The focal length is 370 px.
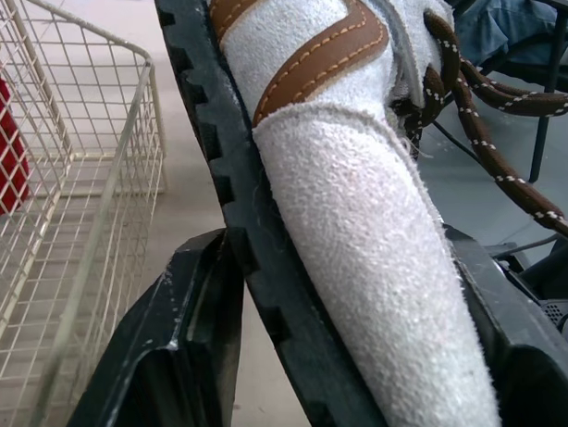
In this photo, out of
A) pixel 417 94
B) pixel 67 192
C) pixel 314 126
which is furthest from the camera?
pixel 67 192

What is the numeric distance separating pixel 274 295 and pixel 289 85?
38 mm

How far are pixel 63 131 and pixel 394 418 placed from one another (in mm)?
315

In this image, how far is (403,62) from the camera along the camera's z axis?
8.1cm

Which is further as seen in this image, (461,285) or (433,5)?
(433,5)

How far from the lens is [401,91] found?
0.09 m

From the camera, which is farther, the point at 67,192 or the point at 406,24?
the point at 67,192

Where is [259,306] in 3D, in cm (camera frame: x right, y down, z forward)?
(-0.4, 1.6, 6.3)

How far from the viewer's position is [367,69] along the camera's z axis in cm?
6.9

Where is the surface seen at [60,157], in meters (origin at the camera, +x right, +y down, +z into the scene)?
(-0.176, -0.044, 0.282)

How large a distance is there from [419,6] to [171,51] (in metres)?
0.06

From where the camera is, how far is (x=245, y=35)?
0.07 meters

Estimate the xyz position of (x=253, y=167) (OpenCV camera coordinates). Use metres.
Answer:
(-0.006, -0.009, 0.070)

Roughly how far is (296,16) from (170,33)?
31mm

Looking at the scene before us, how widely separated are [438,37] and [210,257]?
7.7 cm

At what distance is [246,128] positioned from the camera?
72 mm

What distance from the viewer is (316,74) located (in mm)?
65

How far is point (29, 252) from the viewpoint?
23.9cm

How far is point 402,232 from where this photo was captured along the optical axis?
58 mm

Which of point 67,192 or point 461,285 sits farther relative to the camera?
point 67,192

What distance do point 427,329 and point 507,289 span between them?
0.02m

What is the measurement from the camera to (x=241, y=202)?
6.8cm

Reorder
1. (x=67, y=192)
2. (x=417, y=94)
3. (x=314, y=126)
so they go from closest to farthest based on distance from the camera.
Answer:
1. (x=314, y=126)
2. (x=417, y=94)
3. (x=67, y=192)
